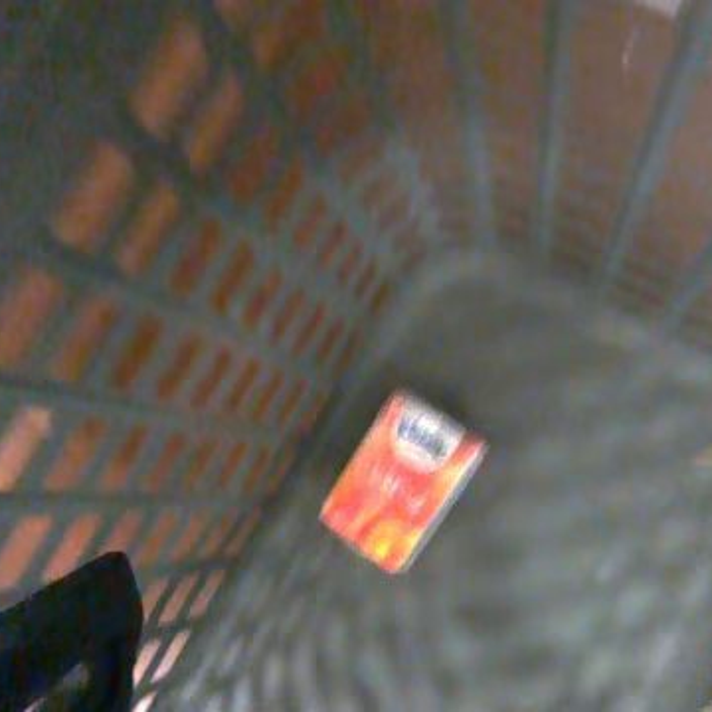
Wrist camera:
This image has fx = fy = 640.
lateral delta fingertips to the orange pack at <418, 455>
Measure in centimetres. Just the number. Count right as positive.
-1.3

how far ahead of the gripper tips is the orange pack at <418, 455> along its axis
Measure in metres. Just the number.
0.195

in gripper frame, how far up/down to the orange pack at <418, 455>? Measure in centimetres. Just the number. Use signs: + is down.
11.2

